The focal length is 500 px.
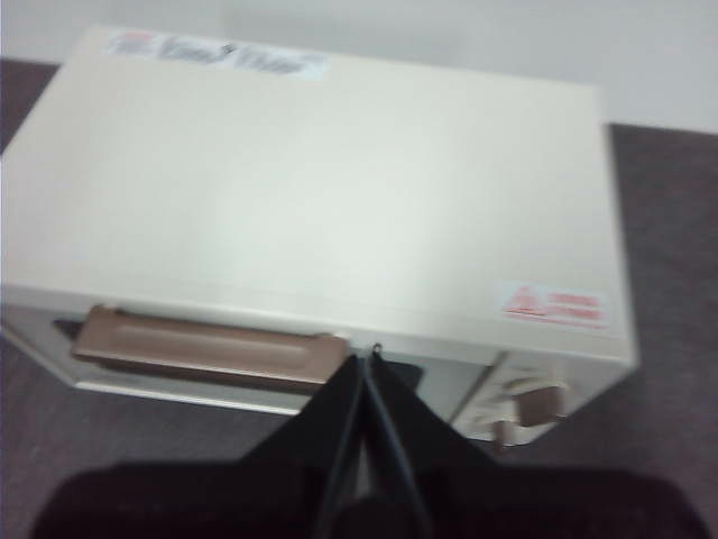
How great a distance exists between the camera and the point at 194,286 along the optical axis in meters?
0.254

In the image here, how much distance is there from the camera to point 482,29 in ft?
1.788

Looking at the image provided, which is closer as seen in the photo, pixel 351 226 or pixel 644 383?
pixel 351 226

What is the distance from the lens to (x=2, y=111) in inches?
22.59

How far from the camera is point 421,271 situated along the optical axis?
26.6cm

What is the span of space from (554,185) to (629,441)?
0.262 metres

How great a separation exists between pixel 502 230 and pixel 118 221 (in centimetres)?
20.8

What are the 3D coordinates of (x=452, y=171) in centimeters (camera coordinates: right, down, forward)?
(5.1, -5.8, 30.4)

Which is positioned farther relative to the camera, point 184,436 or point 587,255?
point 184,436

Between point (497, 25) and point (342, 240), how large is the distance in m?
0.391

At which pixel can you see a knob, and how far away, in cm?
(527, 405), 29.6 cm

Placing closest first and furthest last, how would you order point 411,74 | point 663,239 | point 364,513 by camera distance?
point 364,513 < point 411,74 < point 663,239

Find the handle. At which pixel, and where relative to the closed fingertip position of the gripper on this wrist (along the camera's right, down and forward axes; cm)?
(208,349), offset (-7.9, 1.5, 11.9)

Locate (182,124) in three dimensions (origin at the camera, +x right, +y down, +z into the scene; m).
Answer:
(-0.113, -0.088, 0.310)

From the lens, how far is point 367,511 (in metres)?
0.111

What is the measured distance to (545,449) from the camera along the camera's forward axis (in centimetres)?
42.6

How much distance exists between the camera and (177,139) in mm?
303

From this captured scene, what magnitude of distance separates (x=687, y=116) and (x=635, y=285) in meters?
0.264

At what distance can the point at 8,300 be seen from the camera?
0.265 metres
